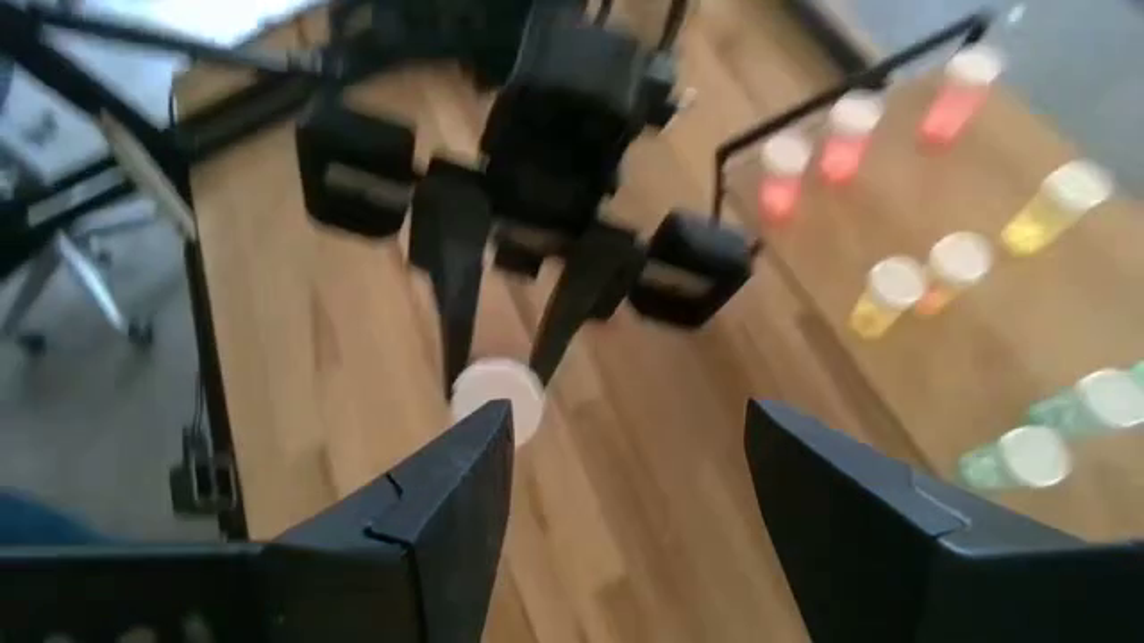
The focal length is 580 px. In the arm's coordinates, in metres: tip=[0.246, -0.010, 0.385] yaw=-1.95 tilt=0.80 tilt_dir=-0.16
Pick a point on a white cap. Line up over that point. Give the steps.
White cap: at (497, 377)
Going straight down, the gripper lands at: (705, 538)
Offset right in the picture ≈ -0.049 m
Offset up in the picture ≈ 0.028 m
Picture right, in the arm's axes = (cos(yaw), sin(yaw)) = (cos(-1.95), sin(-1.95)) = (-0.370, -0.929)
Picture up, in the arm's axes = (-sin(yaw), cos(yaw)) = (0.929, -0.370)
Move = offset right × picture right + offset up × picture up = -0.049 × (-0.370, -0.929) + 0.028 × (0.929, -0.370) = (0.044, 0.035) m
Target = tip + move = (0.246, -0.010) + (0.044, 0.035) = (0.290, 0.025) m
Length of the move = √(0.044² + 0.035²) = 0.056 m
Lined up already (within 0.02 m)? 0.056 ≥ 0.02, so no
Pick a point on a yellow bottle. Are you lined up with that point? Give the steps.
Yellow bottle: at (1075, 190)
Going straight down, the gripper lands at: (705, 538)
Offset right in the picture ≈ 0.209 m
Offset up in the picture ≈ 0.156 m
Picture right, in the arm's axes = (cos(yaw), sin(yaw)) = (cos(-1.95), sin(-1.95)) = (-0.370, -0.929)
Picture up, in the arm's axes = (-sin(yaw), cos(yaw)) = (0.929, -0.370)
Move = offset right × picture right + offset up × picture up = 0.209 × (-0.370, -0.929) + 0.156 × (0.929, -0.370) = (0.068, -0.252) m
Target = tip + move = (0.246, -0.010) + (0.068, -0.252) = (0.314, -0.262) m
Length of the move = √(0.068² + (-0.252)²) = 0.261 m
Lined up (within 0.02 m)? 0.261 ≥ 0.02, so no
